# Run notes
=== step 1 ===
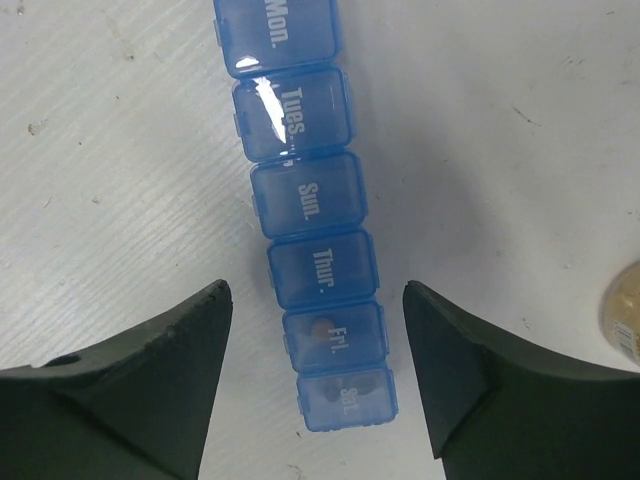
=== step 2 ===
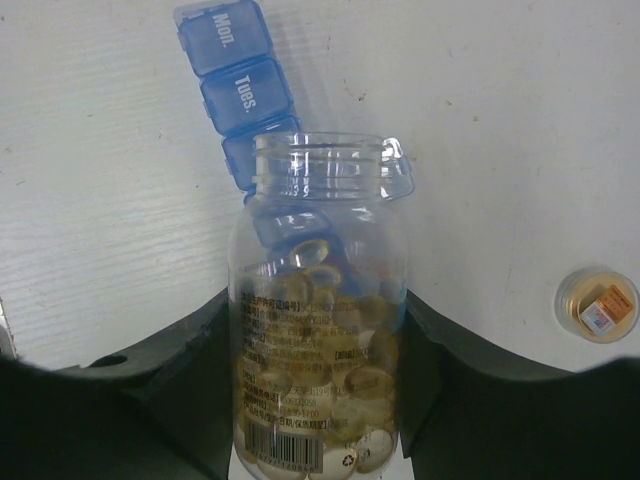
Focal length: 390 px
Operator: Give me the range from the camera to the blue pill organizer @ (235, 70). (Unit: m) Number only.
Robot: 0.181
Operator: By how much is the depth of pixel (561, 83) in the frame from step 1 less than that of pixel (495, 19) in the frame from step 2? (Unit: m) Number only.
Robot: 0.055
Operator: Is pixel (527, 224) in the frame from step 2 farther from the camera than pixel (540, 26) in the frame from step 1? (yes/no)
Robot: Yes.
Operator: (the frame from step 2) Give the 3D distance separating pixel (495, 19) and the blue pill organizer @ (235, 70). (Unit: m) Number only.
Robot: 0.141
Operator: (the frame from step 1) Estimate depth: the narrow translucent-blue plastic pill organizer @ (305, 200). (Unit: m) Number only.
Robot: 0.141
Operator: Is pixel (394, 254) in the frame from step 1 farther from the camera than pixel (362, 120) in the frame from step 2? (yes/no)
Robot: No.
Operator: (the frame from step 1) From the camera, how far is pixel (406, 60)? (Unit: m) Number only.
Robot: 0.149
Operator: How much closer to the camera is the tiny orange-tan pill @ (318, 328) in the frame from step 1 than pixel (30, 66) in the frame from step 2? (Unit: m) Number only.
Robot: 0.048
